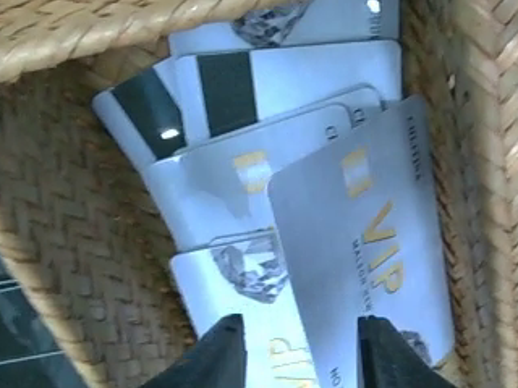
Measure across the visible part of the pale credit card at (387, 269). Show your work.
True span ≈ 4.3 cm
Endpoints: (294, 293), (442, 256)
Span in the image = √((442 − 294)² + (293 − 256)²) = 153 px
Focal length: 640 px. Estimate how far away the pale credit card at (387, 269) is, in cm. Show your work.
Depth = focal length × true span / span in the image = 640 × 4.3 / 153 = 18.0 cm
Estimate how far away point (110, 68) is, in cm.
15.2
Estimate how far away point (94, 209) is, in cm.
14.6
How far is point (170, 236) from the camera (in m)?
0.174
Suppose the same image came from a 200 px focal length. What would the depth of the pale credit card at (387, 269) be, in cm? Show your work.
Depth = focal length × true span / span in the image = 200 × 4.3 / 153 = 5.6 cm
